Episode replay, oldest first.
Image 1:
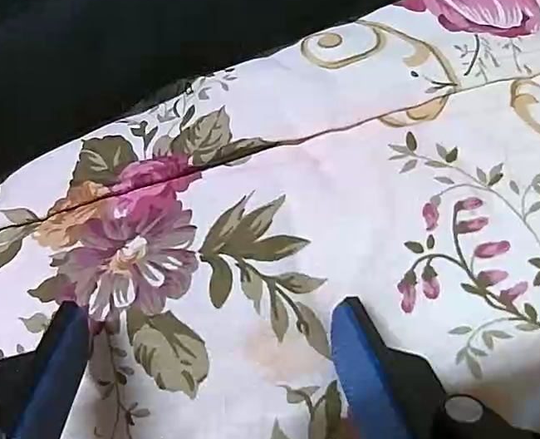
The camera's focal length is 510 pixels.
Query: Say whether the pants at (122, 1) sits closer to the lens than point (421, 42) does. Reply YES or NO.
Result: NO
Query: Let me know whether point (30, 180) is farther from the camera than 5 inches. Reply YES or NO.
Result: YES
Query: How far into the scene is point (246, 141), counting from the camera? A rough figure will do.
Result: 6 inches
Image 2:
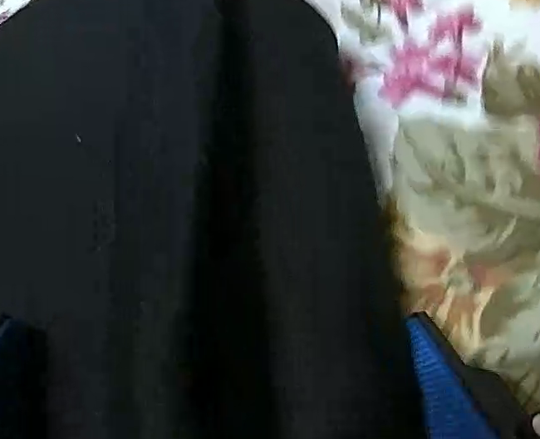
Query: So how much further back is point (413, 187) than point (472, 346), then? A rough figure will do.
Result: 1 inch
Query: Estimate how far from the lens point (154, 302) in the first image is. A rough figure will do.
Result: 5 inches
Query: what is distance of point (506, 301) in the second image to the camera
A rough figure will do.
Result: 4 inches
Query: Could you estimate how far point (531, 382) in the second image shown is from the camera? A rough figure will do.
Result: 4 inches
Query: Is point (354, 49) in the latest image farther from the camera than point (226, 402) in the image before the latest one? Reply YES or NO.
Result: YES
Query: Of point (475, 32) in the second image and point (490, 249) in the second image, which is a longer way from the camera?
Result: point (475, 32) in the second image
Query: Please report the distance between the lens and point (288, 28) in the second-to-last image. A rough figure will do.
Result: 7 inches
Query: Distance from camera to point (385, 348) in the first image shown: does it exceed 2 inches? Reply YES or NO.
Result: YES
